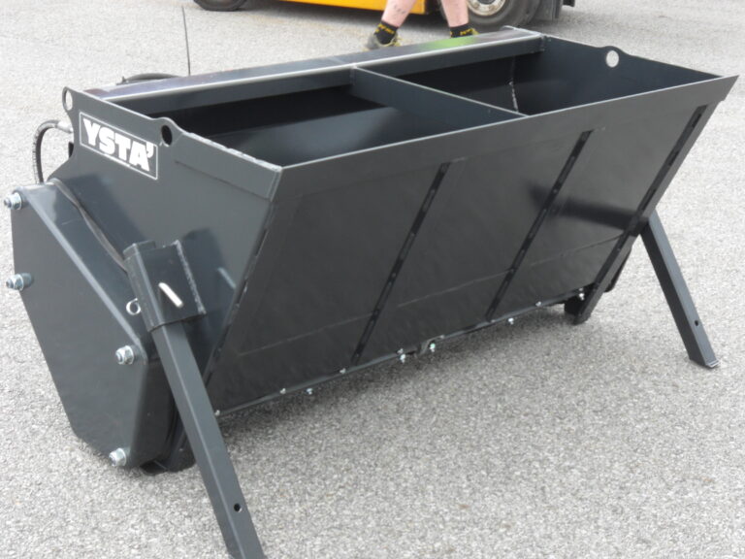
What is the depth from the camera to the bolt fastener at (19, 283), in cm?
312.3
